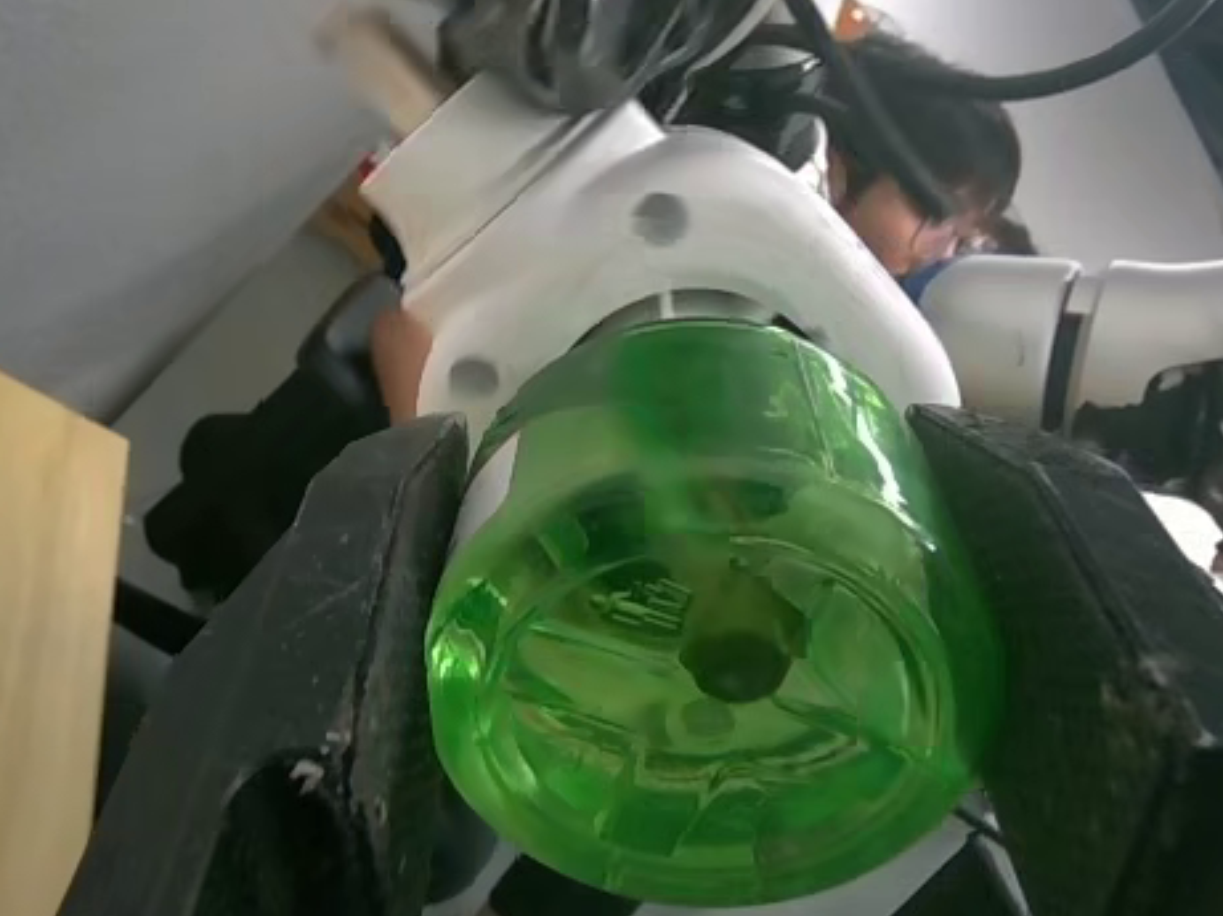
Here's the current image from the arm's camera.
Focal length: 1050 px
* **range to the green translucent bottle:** 79 millimetres
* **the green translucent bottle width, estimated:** 41 millimetres
